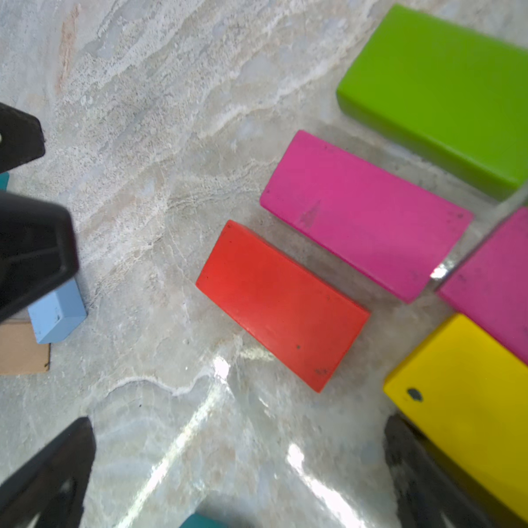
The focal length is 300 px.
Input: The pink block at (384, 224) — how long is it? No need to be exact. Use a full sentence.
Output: The overall length of the pink block at (384, 224) works out to 60mm.
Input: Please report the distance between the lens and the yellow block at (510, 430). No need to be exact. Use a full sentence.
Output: The range from the camera to the yellow block at (510, 430) is 75mm.
